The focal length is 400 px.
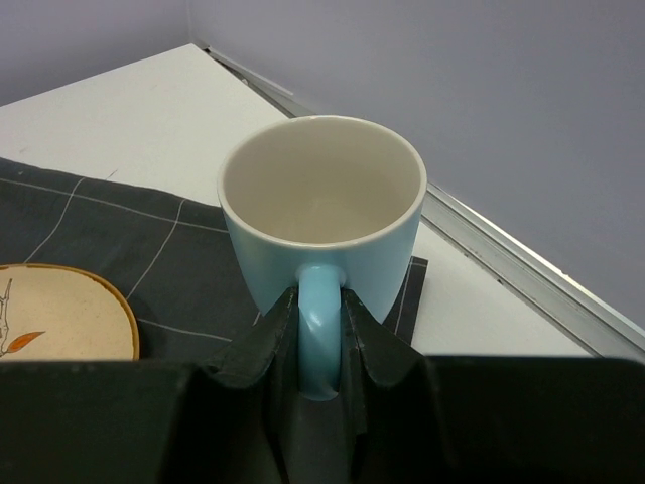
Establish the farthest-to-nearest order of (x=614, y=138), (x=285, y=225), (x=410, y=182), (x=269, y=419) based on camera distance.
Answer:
(x=614, y=138), (x=285, y=225), (x=410, y=182), (x=269, y=419)

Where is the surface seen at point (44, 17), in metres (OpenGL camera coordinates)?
(-0.319, 0.259, -0.457)

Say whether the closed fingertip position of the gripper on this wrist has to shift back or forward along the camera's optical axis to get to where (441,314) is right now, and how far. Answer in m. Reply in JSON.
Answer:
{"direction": "forward", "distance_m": 0.139}

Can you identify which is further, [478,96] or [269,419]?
[478,96]

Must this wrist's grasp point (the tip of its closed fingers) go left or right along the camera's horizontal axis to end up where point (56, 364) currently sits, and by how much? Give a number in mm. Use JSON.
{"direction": "left", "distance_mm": 23}

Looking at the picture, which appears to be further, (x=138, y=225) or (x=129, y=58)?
(x=129, y=58)

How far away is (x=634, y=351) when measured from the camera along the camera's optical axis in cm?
27.6

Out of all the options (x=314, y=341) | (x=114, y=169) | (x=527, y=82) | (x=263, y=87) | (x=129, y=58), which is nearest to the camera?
(x=314, y=341)

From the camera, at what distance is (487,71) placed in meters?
0.273

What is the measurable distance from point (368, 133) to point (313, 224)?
5.1 centimetres

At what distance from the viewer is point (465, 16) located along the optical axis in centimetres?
26.5

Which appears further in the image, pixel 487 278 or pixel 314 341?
pixel 487 278

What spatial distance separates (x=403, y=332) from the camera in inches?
10.87

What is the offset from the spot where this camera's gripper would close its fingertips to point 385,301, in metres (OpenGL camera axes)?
(0.027, -0.004, -0.012)

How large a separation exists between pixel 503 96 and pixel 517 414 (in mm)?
291

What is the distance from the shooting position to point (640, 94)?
21.2 centimetres

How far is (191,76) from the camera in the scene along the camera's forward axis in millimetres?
491

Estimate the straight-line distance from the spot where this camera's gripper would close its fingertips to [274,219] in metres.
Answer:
0.052

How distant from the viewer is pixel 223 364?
0.249ft

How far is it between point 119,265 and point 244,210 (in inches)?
7.52

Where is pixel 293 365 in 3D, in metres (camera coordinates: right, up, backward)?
(-0.007, -0.032, -0.103)

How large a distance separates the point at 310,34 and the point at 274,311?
0.364 m

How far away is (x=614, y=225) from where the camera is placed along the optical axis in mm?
261

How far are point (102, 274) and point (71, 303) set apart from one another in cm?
3.3

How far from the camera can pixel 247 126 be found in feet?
1.401

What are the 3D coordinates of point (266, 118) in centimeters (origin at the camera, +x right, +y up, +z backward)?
(-5.8, 13.5, -43.8)

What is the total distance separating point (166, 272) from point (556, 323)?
11.59 inches
